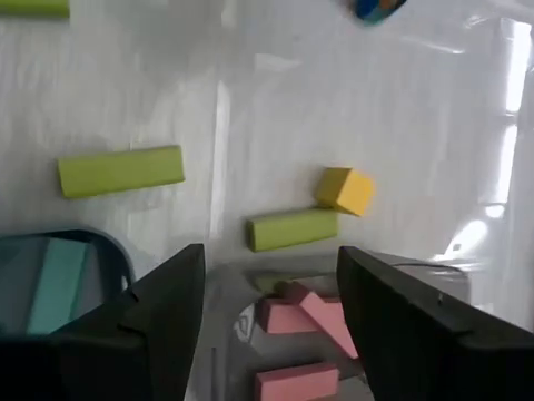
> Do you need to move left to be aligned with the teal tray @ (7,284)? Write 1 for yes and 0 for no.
1
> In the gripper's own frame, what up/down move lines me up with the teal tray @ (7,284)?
Down: 7.0 centimeters.
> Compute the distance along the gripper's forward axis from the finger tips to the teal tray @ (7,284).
About 9.4 centimeters.
